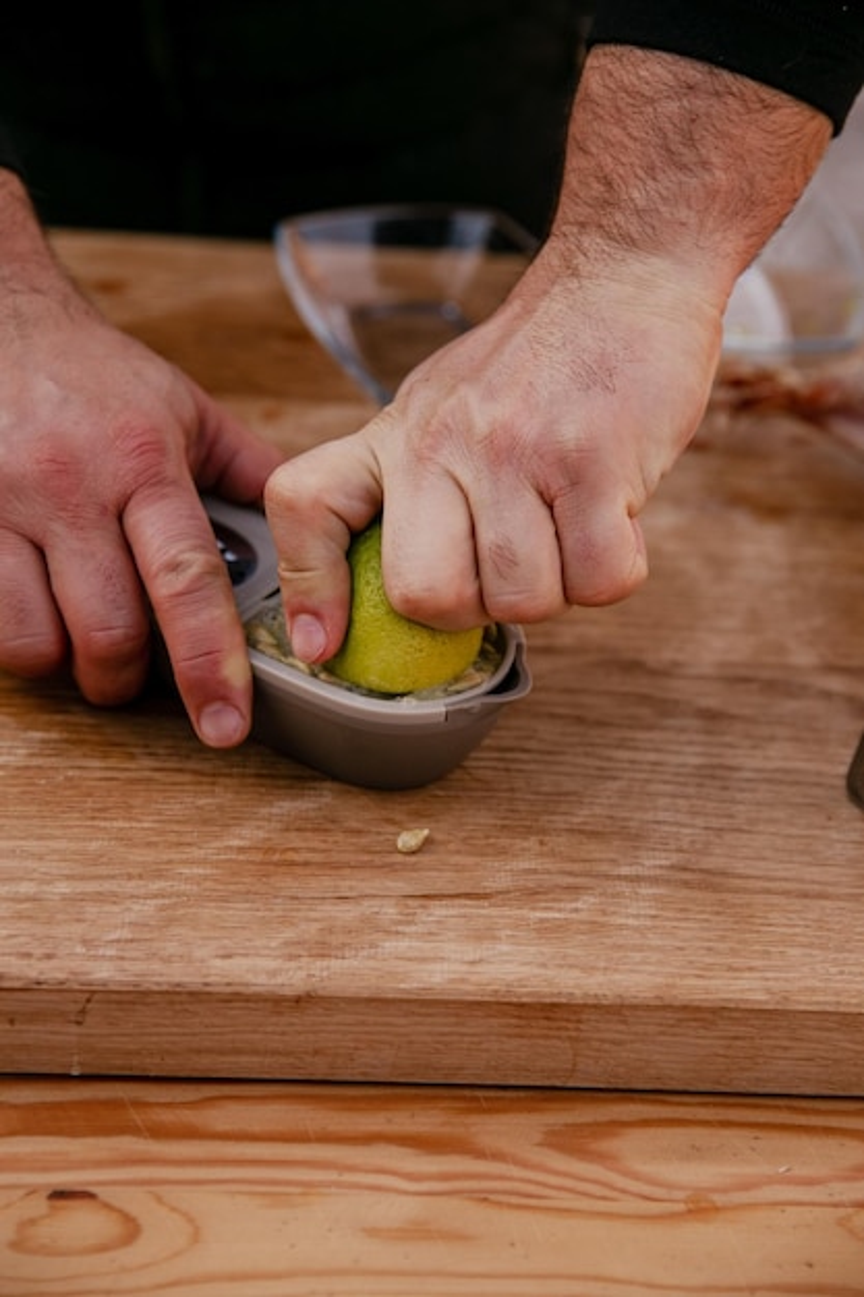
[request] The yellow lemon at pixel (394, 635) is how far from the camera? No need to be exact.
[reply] I'd estimate 0.60m.
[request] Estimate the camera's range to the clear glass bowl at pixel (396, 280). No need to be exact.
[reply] Looks like 1.05m.
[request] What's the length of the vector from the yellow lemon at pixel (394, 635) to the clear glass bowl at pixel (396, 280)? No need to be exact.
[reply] Looks like 0.49m.
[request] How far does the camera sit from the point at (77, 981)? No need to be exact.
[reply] Close to 0.57m.
